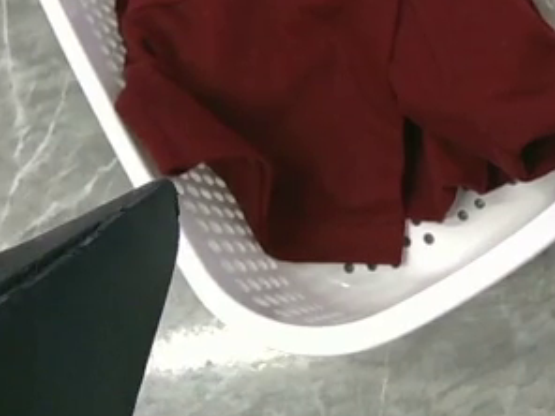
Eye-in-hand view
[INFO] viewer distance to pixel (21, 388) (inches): 4.1
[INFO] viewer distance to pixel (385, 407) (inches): 14.7
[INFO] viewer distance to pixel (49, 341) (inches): 4.3
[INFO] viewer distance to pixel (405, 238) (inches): 15.3
